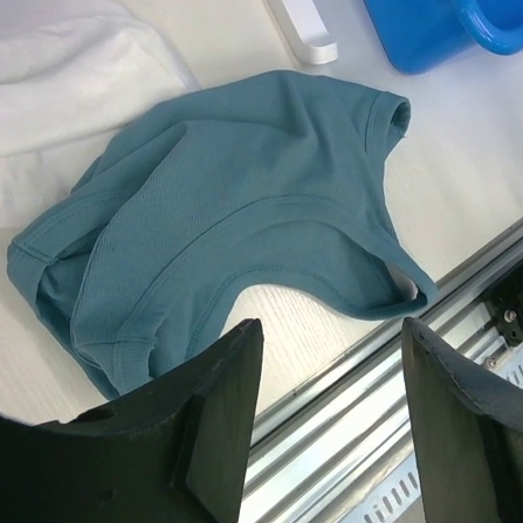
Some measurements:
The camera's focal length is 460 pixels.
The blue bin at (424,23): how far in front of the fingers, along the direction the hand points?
317 millimeters
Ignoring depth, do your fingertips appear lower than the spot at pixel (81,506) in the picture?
No
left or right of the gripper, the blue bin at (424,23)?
Right
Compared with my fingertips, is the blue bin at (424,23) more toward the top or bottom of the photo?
Top
